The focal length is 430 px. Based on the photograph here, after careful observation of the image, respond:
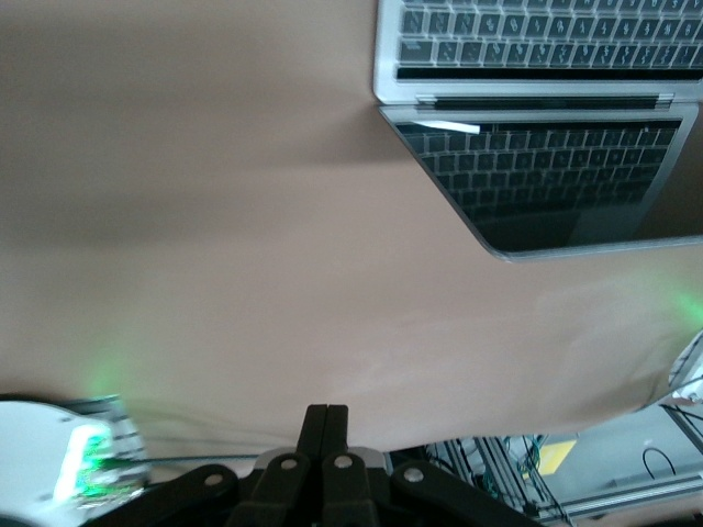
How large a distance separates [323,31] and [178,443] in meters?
0.527

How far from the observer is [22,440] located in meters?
0.436

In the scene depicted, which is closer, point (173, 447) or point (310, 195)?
point (310, 195)

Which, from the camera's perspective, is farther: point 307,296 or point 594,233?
point 307,296

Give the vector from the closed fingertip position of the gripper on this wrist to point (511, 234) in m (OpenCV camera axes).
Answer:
(0.081, -0.078, 0.028)

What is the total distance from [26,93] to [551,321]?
0.585m

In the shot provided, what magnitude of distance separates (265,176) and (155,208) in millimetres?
93

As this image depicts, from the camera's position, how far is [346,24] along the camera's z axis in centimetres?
29.1

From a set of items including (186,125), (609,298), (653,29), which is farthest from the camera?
(609,298)

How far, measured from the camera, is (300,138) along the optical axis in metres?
0.335

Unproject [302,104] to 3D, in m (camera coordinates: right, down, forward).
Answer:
(-0.039, -0.123, 0.319)

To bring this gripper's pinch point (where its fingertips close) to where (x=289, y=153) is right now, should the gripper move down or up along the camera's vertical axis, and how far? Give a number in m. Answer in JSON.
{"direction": "up", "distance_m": 0.154}

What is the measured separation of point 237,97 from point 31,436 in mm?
417

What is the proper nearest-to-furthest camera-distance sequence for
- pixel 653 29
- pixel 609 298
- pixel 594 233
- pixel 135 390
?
1. pixel 594 233
2. pixel 653 29
3. pixel 135 390
4. pixel 609 298

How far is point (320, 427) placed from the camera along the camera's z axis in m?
0.140

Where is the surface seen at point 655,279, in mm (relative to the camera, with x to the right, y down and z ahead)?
(391, 15, 549)

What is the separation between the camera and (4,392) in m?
0.442

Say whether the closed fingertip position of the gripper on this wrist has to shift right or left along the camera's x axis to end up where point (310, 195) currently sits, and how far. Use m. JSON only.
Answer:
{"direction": "left", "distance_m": 0.028}

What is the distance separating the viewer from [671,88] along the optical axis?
1.220ft

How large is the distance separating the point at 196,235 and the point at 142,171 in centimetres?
6.9

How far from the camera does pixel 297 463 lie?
11.6cm

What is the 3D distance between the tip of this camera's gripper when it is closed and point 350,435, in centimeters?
51.7

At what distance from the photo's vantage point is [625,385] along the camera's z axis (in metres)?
0.731

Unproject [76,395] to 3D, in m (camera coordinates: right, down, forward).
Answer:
(-0.308, 0.141, 0.466)

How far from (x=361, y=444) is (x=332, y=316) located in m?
0.303

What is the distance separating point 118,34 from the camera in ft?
0.879

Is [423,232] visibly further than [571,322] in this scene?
No
